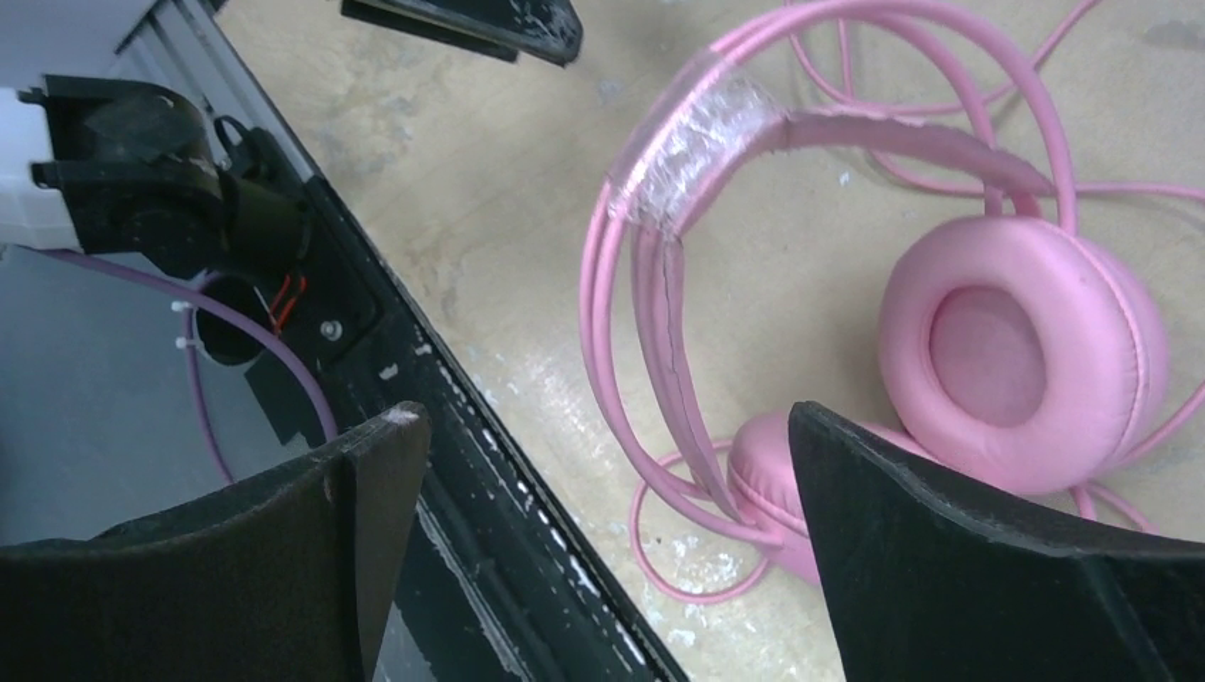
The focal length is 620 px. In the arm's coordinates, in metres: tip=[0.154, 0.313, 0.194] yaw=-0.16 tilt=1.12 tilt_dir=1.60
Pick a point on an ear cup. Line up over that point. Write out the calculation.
Ear cup: pixel (1022, 337)
Spot straight below the gripper: (740, 443)
Offset right in the image ≈ 0.111 m
Offset up in the image ≈ 0.029 m
Image right, in the arm's axes = (cos(yaw), sin(yaw)) = (cos(-0.16), sin(-0.16)) = (0.987, -0.159)
Image up, in the arm's axes = (-sin(yaw), cos(yaw)) = (0.159, 0.987)
Move = offset right * image right + offset up * image up = 0.111 * (0.987, -0.159) + 0.029 * (0.159, 0.987) = (0.114, 0.011) m
Target = tip + move = (0.154, 0.313) + (0.114, 0.011) = (0.268, 0.324) m
Length of the move = sqrt(0.114^2 + 0.011^2) = 0.115 m
Already lined up (within 0.02 m)? 0.115 >= 0.02, so no
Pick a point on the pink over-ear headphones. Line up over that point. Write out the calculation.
Pink over-ear headphones: pixel (1011, 297)
Spot straight below the gripper: (740, 443)
Offset right in the image ≈ 0.108 m
Offset up in the image ≈ 0.042 m
Image right, in the arm's axes = (cos(yaw), sin(yaw)) = (cos(-0.16), sin(-0.16)) = (0.987, -0.159)
Image up, in the arm's axes = (-sin(yaw), cos(yaw)) = (0.159, 0.987)
Move = offset right * image right + offset up * image up = 0.108 * (0.987, -0.159) + 0.042 * (0.159, 0.987) = (0.113, 0.024) m
Target = tip + move = (0.154, 0.313) + (0.113, 0.024) = (0.267, 0.337) m
Length of the move = sqrt(0.113^2 + 0.024^2) = 0.116 m
Already lined up (within 0.02 m)? 0.116 >= 0.02, so no
